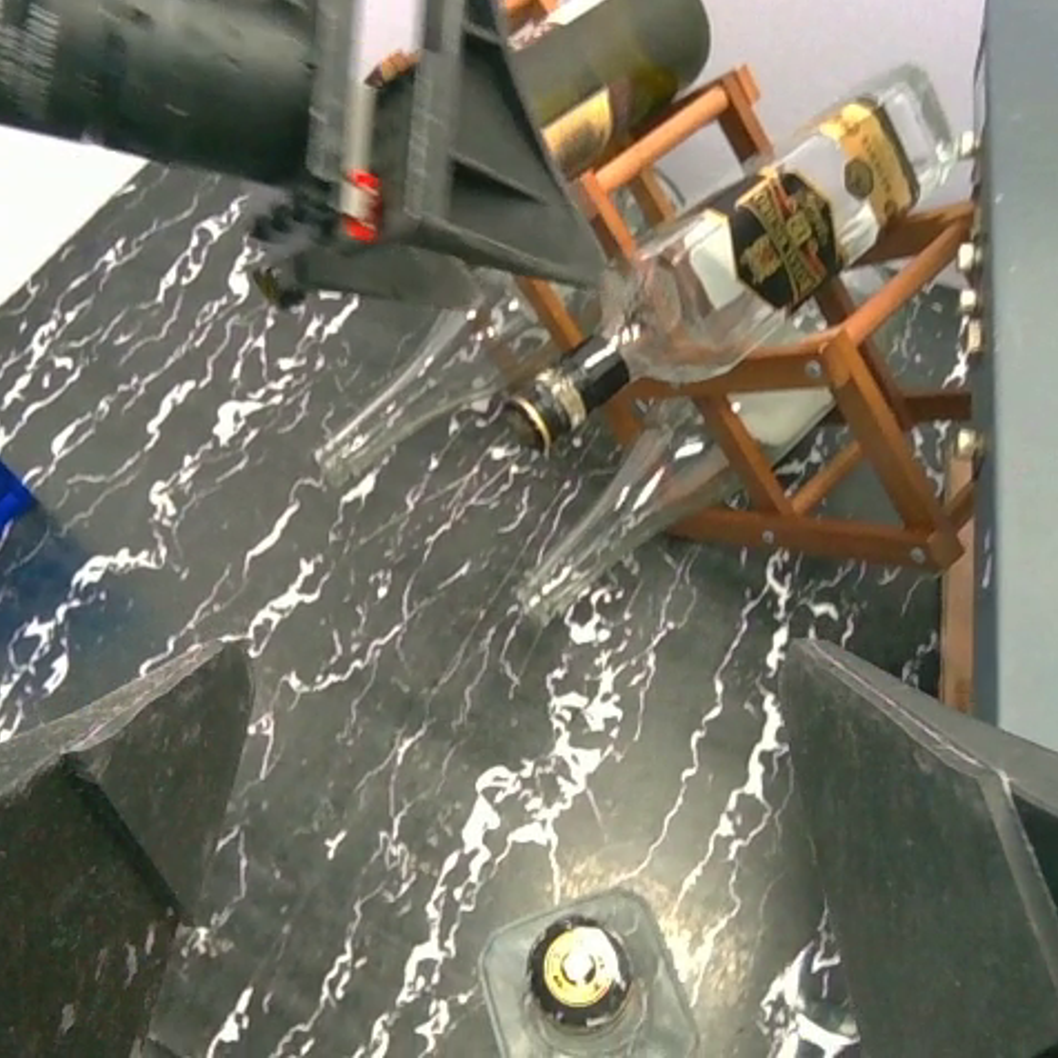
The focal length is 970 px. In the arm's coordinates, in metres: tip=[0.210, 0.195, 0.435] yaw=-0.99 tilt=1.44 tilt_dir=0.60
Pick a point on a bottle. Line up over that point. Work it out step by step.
Bottle: at (710, 290)
Where the gripper would land: (596, 997)
Error right in the image: about 0.071 m
Error up in the image: about 0.257 m
Image right, in the arm's axes = (cos(yaw), sin(yaw)) = (cos(-0.99), sin(-0.99)) = (0.549, -0.836)
Image up, in the arm's axes = (-sin(yaw), cos(yaw)) = (0.836, 0.549)
Move = error right * image right + error up * image up = 0.071 * (0.549, -0.836) + 0.257 * (0.836, 0.549) = (0.254, 0.082) m
Target = tip + move = (0.210, 0.195) + (0.254, 0.082) = (0.464, 0.277) m
Distance to move = sqrt(0.254^2 + 0.082^2) = 0.267 m
Lined up before moving (within 0.02 m)? 0.267 >= 0.02, so no
